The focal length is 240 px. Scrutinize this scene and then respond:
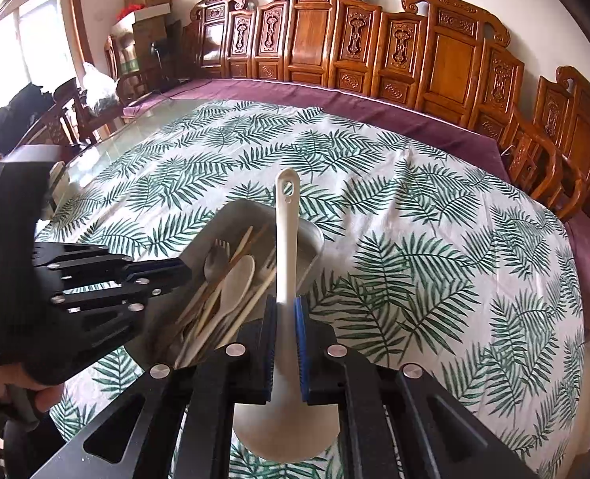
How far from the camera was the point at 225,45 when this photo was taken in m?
1.14

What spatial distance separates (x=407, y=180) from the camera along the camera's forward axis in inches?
14.96

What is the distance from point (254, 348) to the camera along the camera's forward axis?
82mm

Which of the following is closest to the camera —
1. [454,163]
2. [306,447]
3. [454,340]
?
[306,447]

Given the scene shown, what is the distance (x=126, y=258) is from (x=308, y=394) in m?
0.17

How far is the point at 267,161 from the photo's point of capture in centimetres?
41.3

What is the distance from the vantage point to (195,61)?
4.237ft

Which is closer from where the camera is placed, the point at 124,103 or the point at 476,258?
the point at 476,258

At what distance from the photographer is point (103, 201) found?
1.218 feet

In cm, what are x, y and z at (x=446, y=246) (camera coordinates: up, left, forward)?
(-0.9, -21.2, 29.3)

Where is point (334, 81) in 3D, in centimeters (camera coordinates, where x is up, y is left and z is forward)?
(78.5, -20.4, 102.0)

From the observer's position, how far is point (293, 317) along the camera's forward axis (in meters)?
0.11

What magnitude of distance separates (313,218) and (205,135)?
357mm

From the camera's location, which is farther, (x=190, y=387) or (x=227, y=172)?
(x=227, y=172)

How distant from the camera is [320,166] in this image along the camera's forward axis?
40.2 cm

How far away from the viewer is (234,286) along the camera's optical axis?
24.2cm

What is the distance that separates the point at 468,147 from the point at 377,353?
87.5 cm

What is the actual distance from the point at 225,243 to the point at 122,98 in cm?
164.7

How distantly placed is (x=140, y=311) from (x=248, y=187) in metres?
0.28

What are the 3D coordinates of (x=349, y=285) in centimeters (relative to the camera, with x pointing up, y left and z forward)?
(-5.1, -6.1, 26.2)

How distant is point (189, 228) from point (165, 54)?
1.65 m

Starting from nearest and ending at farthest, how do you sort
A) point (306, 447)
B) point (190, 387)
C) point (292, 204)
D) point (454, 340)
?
1. point (190, 387)
2. point (306, 447)
3. point (292, 204)
4. point (454, 340)

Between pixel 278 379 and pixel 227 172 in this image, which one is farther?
pixel 227 172
